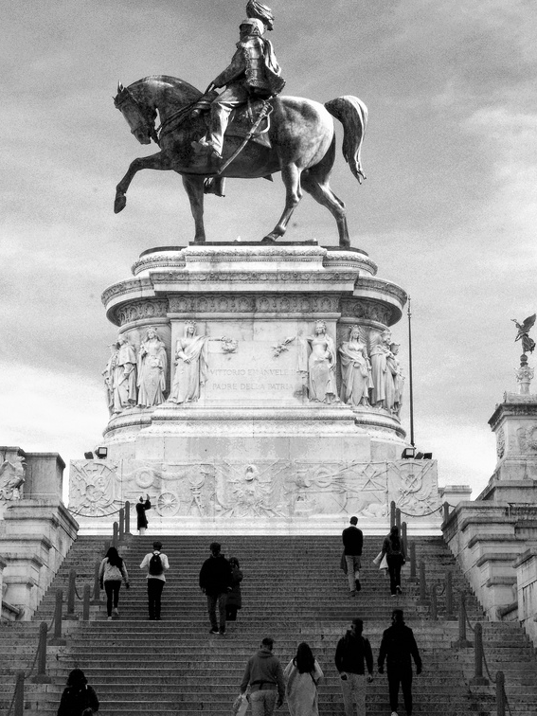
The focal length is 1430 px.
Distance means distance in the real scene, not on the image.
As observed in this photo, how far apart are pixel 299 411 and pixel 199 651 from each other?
15.5 m

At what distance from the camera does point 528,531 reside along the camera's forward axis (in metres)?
25.0

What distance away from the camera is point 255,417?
36.6 m

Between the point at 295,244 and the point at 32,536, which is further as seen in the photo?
the point at 295,244

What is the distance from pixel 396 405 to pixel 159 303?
7027 millimetres

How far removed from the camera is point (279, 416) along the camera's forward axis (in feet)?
120

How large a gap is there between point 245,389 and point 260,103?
25.6ft

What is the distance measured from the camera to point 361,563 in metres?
27.8

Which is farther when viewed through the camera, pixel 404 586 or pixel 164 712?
pixel 404 586

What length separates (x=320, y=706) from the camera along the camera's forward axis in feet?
65.0

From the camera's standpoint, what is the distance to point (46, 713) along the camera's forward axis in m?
19.6

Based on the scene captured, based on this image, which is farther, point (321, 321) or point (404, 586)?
point (321, 321)

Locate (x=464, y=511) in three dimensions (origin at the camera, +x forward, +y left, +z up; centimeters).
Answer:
(2782, -382, -300)

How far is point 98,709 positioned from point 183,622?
190 inches

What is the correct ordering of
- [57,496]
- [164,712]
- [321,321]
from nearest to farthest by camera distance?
[164,712] < [57,496] < [321,321]

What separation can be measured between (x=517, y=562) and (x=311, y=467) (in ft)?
38.8

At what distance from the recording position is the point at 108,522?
1320 inches

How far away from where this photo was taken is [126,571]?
85.6 ft

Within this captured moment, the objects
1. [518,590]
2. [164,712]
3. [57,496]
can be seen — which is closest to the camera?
[164,712]

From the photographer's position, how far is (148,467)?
34759 millimetres

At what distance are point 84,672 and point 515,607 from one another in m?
7.38

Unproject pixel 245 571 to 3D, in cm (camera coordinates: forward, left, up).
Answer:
(2701, 43, -405)

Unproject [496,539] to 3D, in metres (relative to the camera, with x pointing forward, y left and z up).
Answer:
(26.00, -4.16, -3.30)
